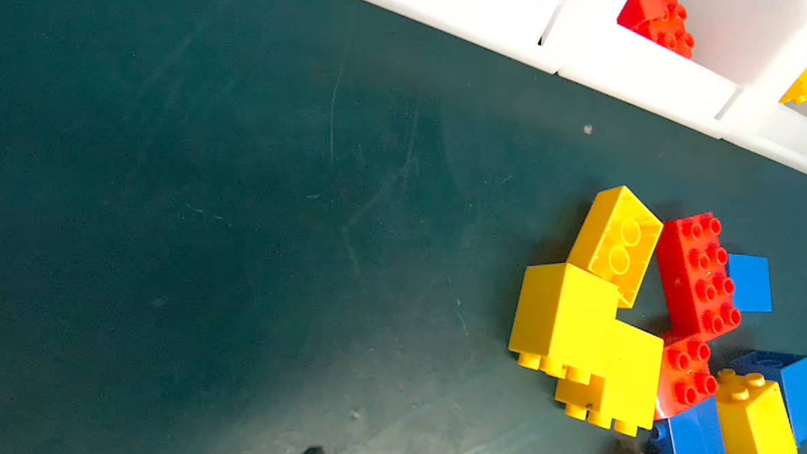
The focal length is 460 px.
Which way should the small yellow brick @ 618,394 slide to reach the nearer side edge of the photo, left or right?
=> right
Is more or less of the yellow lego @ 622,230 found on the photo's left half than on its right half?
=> less
